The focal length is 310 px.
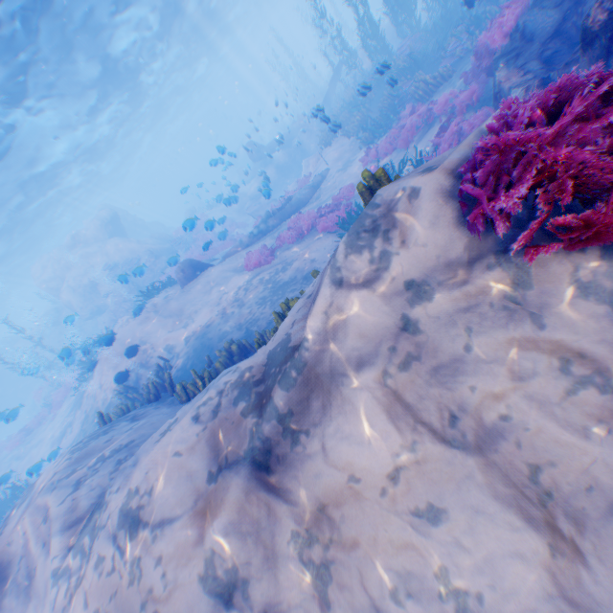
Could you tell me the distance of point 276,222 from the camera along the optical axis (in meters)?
16.2

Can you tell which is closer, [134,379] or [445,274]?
[445,274]

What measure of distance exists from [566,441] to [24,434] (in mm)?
28555

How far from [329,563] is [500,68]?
1003cm

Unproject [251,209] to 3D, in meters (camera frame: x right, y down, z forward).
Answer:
(-3.94, -6.95, 21.92)

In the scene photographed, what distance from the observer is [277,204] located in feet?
61.0

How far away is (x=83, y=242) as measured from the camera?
2866 centimetres

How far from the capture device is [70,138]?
2341 cm

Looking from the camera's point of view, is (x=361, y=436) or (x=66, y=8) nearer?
(x=361, y=436)

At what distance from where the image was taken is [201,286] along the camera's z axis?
1387 centimetres

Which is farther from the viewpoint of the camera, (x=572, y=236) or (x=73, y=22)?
(x=73, y=22)

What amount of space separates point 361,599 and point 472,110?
38.2 feet

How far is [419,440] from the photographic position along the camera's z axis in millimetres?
2451

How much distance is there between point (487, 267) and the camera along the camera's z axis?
252 centimetres

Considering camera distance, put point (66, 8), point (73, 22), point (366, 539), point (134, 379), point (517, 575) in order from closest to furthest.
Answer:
point (517, 575), point (366, 539), point (134, 379), point (66, 8), point (73, 22)

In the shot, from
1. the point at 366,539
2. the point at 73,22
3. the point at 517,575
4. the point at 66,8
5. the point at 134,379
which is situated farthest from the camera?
the point at 73,22

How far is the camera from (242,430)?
3236 millimetres

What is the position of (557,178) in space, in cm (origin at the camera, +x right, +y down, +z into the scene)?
(163, -83, 199)

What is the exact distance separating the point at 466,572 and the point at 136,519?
3346 mm

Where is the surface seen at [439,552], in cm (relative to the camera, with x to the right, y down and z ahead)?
(96, 177, 221)

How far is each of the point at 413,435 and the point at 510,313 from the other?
1.23m

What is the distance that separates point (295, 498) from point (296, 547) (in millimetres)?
382

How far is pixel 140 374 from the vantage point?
1213 centimetres
